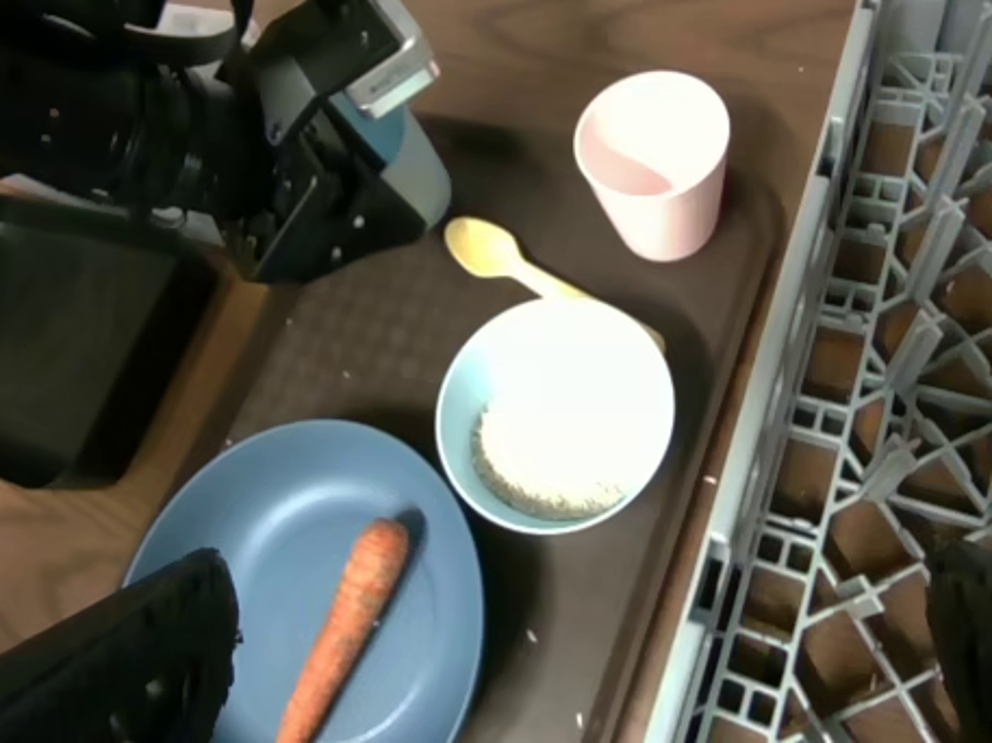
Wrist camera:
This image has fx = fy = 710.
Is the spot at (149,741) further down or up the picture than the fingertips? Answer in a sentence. In the picture, the spot at (149,741) appears further down.
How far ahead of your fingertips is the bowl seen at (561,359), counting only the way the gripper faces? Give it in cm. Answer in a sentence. The axial distance from the jaws to the bowl seen at (561,359) is 27.6 cm.
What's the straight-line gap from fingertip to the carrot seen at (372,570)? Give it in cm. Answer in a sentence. From the fingertips, the distance to the carrot seen at (372,570) comes to 29.1 cm.
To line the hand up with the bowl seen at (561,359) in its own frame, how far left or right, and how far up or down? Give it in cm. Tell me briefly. The gripper should go 0.5 cm left and 9.4 cm down.
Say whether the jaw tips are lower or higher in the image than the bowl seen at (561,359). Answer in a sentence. In the image, the jaw tips appear lower than the bowl seen at (561,359).
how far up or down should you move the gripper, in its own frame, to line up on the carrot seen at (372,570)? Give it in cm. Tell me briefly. It's 17.9 cm down in the gripper's frame.
